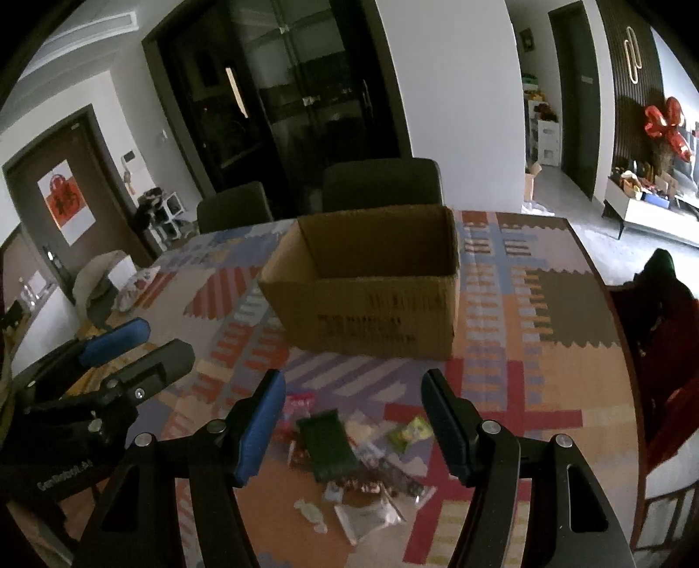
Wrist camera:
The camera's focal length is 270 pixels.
Depth of the colourful patchwork cloth at pixel (546, 332) from the viewer?
[A] 517 millimetres
[B] 321 millimetres
[C] 200 millimetres
[D] 831 millimetres
[B] 321 millimetres
Please tell me the depth of the open cardboard box at pixel (371, 292) as seen from the camera.
[A] 1274 millimetres
[B] 273 millimetres
[C] 590 millimetres
[D] 126 millimetres
[B] 273 millimetres
What is the depth value of the pink packet at pixel (297, 404)?
[A] 321 millimetres
[B] 194 millimetres
[C] 71 millimetres
[D] 117 millimetres
[A] 321 millimetres
Which is farther from the spot the photo was taken from, point (202, 130) or the light green packet at pixel (411, 433)?
[A] point (202, 130)
[B] the light green packet at pixel (411, 433)
[A] point (202, 130)
